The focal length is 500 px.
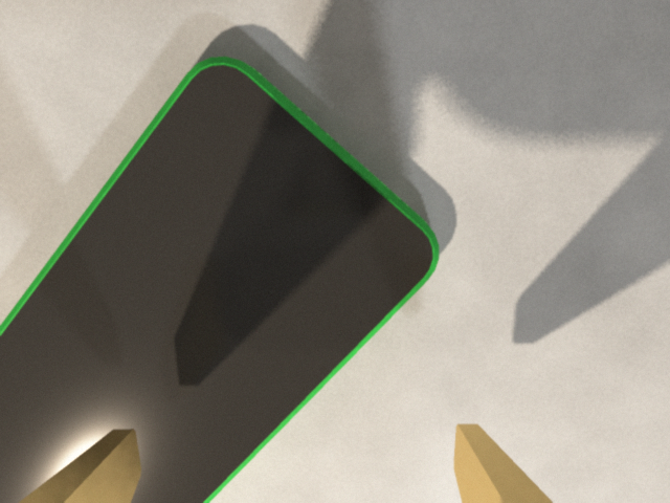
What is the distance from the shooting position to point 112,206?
0.399 ft

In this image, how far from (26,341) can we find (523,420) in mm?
141

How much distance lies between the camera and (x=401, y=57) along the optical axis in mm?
119

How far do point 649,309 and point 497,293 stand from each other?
0.04 m

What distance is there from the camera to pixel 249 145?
11.7 centimetres

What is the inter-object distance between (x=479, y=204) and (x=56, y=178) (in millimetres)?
109

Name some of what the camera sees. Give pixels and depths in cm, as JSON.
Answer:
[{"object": "phone", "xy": [204, 292], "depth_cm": 12.8}]

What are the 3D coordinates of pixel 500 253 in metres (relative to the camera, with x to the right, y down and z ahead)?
(0.044, 0.000, 0.134)

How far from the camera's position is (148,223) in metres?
0.12

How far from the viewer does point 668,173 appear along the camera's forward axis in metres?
0.13

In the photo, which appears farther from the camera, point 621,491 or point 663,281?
point 621,491

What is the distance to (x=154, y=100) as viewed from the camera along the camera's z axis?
0.401 ft

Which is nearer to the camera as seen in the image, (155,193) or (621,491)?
(155,193)

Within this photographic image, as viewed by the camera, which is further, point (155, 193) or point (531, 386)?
point (531, 386)

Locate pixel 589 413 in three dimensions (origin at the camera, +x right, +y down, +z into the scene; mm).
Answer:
(76, 48, 148)

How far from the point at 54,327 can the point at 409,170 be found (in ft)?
0.33

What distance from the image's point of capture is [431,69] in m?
0.12

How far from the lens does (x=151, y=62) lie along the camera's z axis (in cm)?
12.0
